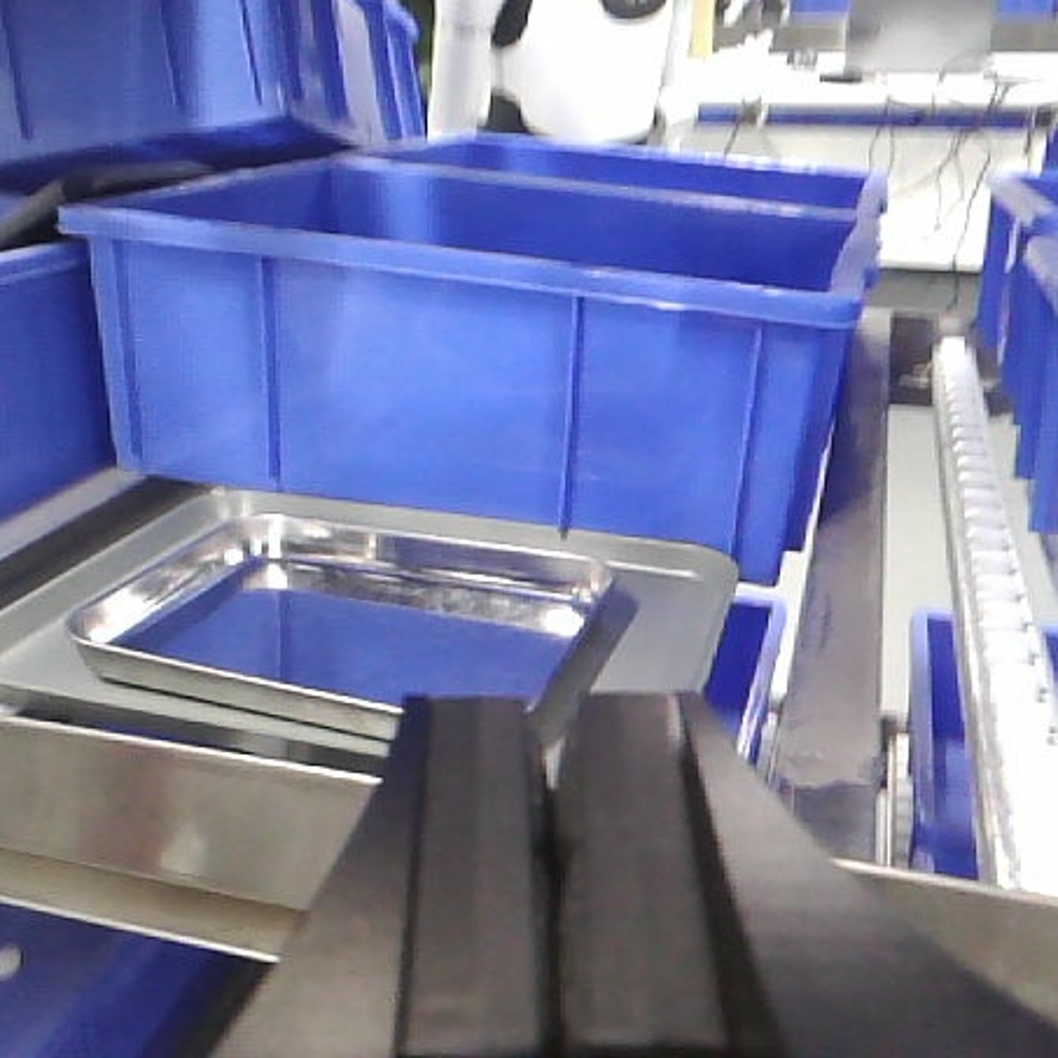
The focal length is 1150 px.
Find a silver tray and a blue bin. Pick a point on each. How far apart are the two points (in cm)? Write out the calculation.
Silver tray: pixel (500, 608), depth ≈ 62.5 cm
Blue bin: pixel (344, 328), depth ≈ 66.7 cm
Difference in the image plane ≈ 18.2 cm
Depth difference = 66.7 - 62.5 = 4.2 cm
Total distance = sqrt(difference in the image plane^2 + depth difference^2) = sqrt(18.2^2 + 4.2^2) = 18.7 cm
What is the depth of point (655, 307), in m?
0.61
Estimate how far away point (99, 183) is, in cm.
79.7
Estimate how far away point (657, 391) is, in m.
0.63
